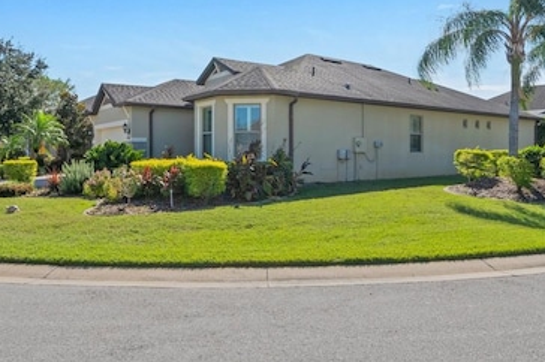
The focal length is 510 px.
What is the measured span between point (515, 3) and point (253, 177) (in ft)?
32.8

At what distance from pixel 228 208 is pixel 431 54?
927 centimetres

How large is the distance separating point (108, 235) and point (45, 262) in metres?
1.51

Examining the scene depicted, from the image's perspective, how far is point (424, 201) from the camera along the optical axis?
1218cm

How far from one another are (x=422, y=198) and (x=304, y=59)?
35.4 feet

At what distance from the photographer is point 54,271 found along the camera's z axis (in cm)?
738

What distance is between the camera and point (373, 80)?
846 inches

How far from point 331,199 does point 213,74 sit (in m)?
9.65

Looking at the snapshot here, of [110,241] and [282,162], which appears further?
[282,162]

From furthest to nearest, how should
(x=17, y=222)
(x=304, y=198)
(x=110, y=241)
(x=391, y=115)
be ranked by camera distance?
(x=391, y=115)
(x=304, y=198)
(x=17, y=222)
(x=110, y=241)

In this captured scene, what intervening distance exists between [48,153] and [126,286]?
72.5 feet

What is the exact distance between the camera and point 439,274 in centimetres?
697

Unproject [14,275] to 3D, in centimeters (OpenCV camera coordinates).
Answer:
(-357, 130, 724)

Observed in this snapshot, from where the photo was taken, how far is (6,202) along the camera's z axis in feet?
44.5

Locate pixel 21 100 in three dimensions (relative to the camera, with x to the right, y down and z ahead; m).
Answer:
(-13.58, -4.38, 27.68)

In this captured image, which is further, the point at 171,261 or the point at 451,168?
the point at 451,168

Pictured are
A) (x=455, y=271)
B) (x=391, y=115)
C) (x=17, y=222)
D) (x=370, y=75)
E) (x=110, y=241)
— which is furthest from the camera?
(x=370, y=75)

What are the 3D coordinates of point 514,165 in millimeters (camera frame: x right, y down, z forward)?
(6332, -419, 13093)

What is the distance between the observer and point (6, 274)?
24.0 feet

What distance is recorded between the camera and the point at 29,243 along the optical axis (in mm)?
8714

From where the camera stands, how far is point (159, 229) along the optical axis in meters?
9.55

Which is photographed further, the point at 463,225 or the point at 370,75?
the point at 370,75

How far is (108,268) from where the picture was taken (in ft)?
24.5
